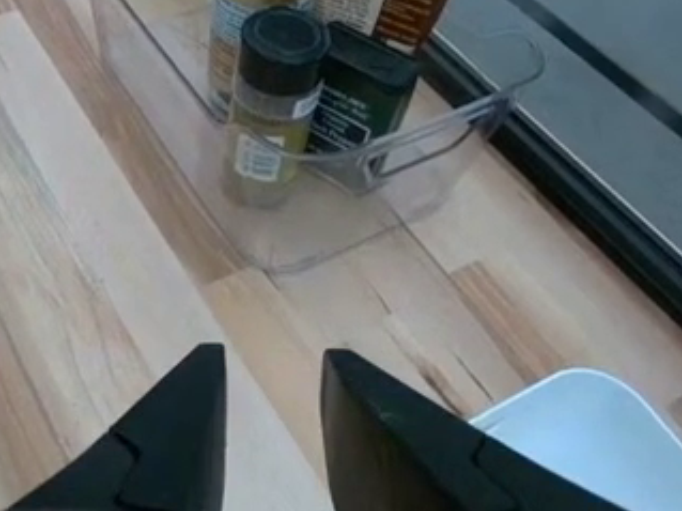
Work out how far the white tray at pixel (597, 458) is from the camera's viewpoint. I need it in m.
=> 0.311 metres or so.
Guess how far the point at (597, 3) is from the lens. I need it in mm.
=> It's about 2362 millimetres away.
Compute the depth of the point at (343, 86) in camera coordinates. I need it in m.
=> Estimated at 0.381 metres.
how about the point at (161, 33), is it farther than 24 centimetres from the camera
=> Yes
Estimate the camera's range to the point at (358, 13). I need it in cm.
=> About 42.2 centimetres from the camera.
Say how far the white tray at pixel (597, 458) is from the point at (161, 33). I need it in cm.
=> Straight line: 38.3 centimetres.
